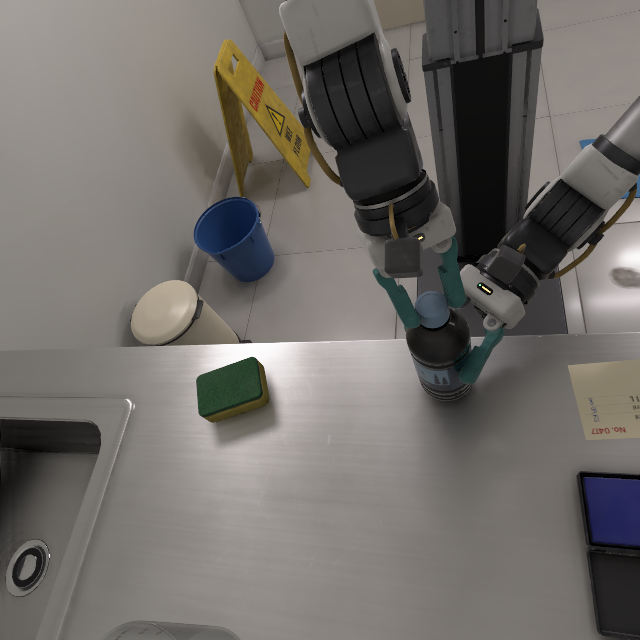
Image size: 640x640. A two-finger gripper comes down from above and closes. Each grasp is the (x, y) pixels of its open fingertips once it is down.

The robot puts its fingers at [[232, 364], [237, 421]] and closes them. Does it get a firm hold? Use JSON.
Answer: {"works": true}

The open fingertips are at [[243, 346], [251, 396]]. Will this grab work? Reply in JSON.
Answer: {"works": false, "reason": "finger_hits_object"}

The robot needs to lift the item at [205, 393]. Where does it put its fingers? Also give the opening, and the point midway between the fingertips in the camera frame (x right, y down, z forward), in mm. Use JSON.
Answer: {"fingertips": [[246, 416], [262, 360]], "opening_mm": 85, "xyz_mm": [-93, 96, 667]}

